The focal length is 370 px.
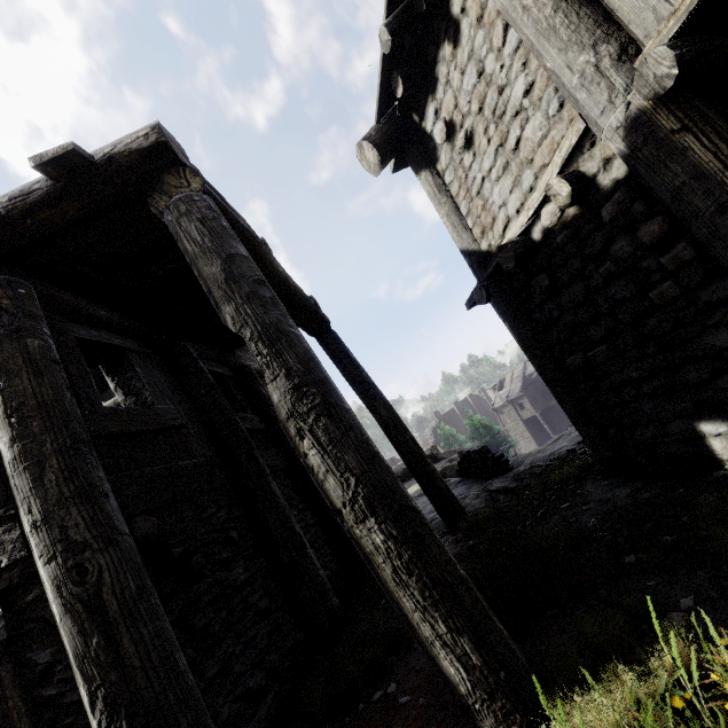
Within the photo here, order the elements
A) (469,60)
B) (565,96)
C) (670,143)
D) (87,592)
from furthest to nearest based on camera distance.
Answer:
(469,60) → (565,96) → (670,143) → (87,592)

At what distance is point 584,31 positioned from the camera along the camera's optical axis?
2911 mm

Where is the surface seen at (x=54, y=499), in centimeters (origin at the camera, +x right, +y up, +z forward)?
(-220, -96, 261)

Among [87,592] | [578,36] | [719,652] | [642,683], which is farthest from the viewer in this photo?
[578,36]

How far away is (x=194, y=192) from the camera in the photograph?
307cm

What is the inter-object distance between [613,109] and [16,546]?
5.52 meters

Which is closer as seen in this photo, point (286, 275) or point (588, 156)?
point (588, 156)

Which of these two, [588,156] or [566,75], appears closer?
[566,75]

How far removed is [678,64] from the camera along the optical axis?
244 centimetres

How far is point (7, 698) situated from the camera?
7.96 ft

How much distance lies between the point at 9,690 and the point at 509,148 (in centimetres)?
633

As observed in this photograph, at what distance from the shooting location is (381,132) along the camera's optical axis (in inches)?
221

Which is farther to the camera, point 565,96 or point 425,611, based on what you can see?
point 565,96

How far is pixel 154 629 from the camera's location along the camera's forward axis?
2479mm

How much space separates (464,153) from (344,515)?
189 inches

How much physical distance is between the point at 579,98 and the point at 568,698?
4169mm

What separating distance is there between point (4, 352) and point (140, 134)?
2.16m

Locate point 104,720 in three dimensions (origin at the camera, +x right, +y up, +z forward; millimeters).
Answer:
(-1558, -2145, 2208)

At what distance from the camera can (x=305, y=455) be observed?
2337 mm

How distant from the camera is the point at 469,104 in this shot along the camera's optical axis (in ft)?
14.7

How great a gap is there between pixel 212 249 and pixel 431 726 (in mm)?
3571

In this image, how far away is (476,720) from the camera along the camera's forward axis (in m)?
1.90

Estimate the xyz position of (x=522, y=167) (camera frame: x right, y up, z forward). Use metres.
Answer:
(1.76, 2.18, 4.08)
